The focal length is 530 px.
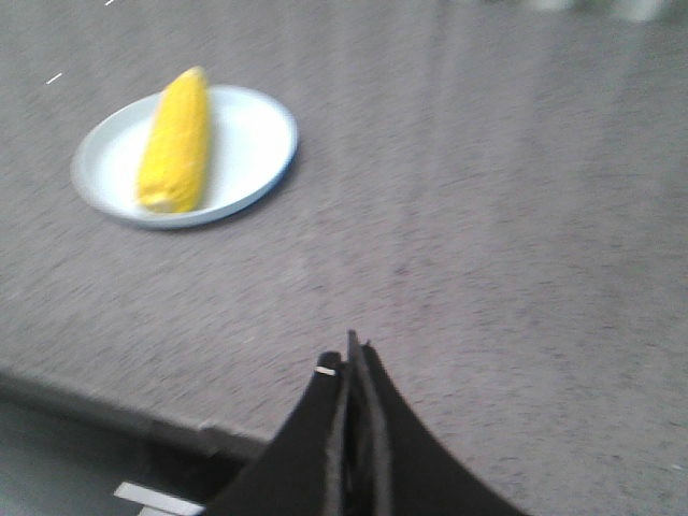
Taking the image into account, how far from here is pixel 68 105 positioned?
0.550 meters

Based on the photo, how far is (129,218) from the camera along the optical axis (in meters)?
0.421

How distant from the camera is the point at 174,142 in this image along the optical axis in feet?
1.402

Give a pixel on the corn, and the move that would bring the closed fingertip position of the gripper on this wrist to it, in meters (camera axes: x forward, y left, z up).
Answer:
[177,140], offset (0.314, 0.135, 0.117)

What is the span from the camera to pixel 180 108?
460 millimetres

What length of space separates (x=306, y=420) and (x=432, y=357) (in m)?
0.274

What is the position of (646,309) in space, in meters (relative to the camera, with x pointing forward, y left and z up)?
(0.372, -0.213, -0.044)

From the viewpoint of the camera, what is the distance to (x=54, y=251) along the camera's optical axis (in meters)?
0.411

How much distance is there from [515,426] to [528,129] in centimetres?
31.1

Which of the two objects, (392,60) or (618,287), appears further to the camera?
(392,60)

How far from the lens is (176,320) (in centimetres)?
36.6

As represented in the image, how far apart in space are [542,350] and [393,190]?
182mm

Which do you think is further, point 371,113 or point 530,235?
point 371,113

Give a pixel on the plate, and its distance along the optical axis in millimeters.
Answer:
[258,140], 504 millimeters

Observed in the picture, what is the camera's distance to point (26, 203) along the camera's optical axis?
448mm

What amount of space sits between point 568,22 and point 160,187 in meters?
0.556

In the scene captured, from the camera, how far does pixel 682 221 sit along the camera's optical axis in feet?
1.416

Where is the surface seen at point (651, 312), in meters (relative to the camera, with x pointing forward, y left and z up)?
(0.370, -0.216, -0.046)
